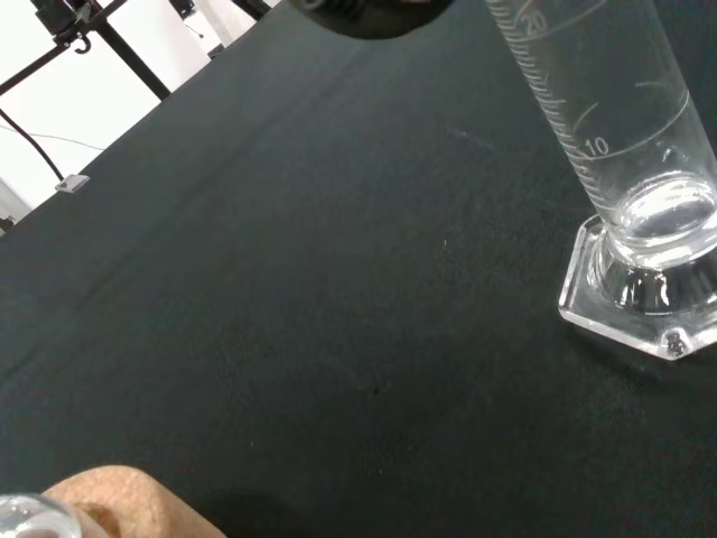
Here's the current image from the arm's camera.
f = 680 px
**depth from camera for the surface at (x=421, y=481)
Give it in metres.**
0.162 m

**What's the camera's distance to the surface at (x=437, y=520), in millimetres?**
152 mm

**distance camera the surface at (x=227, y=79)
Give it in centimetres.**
54.2 cm

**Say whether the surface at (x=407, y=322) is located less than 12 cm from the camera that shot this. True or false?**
false

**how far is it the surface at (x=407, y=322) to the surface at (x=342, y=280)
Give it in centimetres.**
4.3 cm

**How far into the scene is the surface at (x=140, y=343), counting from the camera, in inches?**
11.3 in

